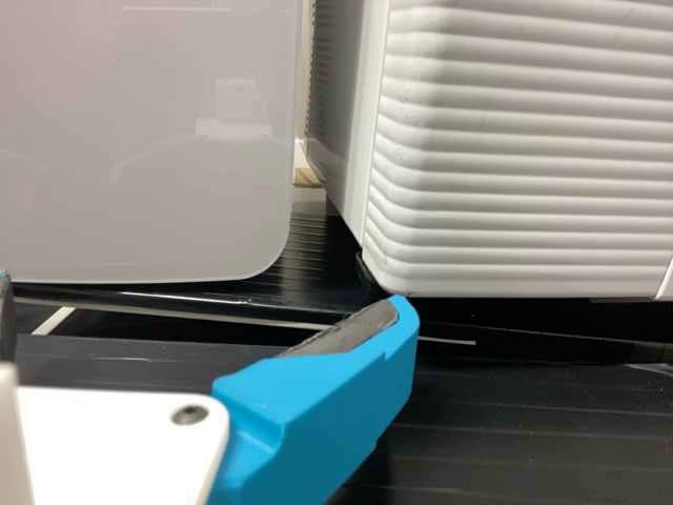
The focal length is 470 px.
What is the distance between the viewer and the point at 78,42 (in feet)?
0.695

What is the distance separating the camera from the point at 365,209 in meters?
0.259

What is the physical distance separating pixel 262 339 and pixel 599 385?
191 millimetres

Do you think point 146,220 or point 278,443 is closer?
point 278,443

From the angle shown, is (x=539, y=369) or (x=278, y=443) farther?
(x=539, y=369)

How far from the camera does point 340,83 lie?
1.021ft

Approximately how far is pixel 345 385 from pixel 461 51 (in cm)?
15.0

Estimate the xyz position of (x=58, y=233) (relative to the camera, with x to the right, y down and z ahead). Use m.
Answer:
(-0.144, -0.010, 0.248)

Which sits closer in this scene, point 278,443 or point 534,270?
point 278,443

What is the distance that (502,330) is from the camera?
0.277m

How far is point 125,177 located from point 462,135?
0.537 ft

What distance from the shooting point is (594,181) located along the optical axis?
21.8cm

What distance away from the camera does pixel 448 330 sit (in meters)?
0.274

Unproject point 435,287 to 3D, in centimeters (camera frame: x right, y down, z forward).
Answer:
(4.9, 1.8, 23.4)

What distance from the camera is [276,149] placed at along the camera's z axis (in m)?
0.240

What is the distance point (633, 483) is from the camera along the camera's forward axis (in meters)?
0.199

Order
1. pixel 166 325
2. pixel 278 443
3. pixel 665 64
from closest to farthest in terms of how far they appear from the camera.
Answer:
pixel 278 443, pixel 665 64, pixel 166 325

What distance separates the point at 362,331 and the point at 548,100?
14.6 centimetres

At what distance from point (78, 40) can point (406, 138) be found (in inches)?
5.98

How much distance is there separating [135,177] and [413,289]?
0.150 m

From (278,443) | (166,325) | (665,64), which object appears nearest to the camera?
(278,443)

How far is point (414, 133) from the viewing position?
20.0 centimetres

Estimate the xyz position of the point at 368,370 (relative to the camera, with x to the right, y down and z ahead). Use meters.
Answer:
(0.007, 0.025, 0.101)
